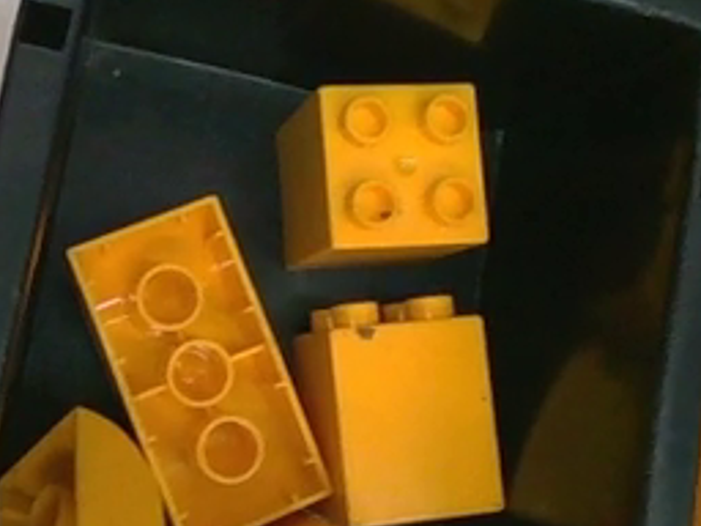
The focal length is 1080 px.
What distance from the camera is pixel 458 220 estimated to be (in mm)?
209

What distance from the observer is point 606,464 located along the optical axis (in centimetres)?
18.8

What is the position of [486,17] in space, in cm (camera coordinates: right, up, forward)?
(2.4, 4.3, 19.5)

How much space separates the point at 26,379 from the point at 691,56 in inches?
5.59

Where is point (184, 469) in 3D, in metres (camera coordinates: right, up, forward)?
(-0.032, -0.040, 0.207)

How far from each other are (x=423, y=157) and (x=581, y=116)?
0.115 ft

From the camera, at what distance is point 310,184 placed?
0.217 metres

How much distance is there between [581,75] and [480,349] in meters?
0.056

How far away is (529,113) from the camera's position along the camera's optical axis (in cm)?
23.9

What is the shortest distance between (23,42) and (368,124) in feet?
0.247

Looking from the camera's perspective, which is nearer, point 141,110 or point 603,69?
point 603,69

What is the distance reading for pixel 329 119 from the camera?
206mm

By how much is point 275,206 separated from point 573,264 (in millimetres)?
67

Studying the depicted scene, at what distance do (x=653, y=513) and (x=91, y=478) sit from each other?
0.313 ft

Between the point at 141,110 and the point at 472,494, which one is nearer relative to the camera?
the point at 472,494

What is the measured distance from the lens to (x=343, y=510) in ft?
0.681

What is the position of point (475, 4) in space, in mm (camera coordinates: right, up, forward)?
(21, 45, 189)

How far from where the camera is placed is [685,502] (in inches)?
6.96

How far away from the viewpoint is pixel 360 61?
8.78 inches

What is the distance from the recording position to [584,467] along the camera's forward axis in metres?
0.194
